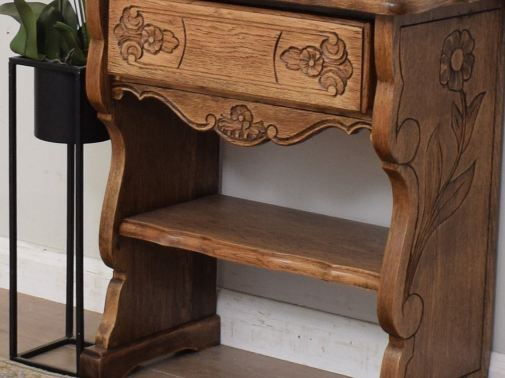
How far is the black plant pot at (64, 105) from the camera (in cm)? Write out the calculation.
Opposite edges: (69, 66), (69, 145)
Physical size ≈ 16.3 cm
Size in the image = 145 − 66 = 79 px
Focal length ≈ 2180 px
Depth = focal length × physical size / size in the image = 2180 × 16.3 / 79 = 449.8 cm
